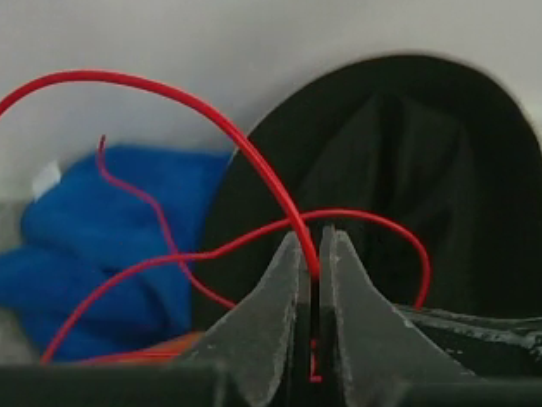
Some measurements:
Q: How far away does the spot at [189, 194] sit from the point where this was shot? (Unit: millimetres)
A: About 471 mm.
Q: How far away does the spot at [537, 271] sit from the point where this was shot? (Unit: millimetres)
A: About 365 mm.
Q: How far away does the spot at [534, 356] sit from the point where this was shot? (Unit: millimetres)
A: About 216 mm.
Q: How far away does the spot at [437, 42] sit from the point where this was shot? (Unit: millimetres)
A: About 512 mm.
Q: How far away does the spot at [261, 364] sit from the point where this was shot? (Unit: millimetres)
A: About 79 mm.
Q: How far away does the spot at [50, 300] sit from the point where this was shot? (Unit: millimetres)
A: About 394 mm.
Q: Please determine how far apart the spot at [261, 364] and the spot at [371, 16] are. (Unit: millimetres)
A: About 422 mm.
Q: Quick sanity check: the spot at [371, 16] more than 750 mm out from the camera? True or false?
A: False.
